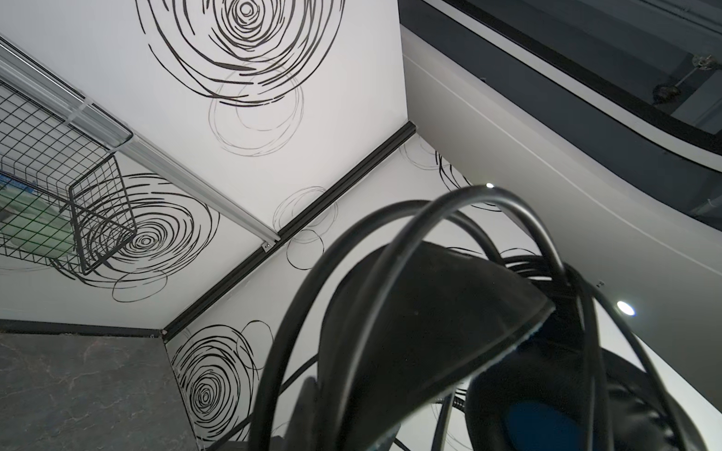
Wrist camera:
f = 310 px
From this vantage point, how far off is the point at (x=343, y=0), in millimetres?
524 mm
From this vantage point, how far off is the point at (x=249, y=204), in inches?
29.5 in
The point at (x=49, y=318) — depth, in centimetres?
59.3 cm
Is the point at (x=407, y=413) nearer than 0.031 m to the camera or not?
No
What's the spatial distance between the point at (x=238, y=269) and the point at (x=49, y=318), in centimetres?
42.8 cm
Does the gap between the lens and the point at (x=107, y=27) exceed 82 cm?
No
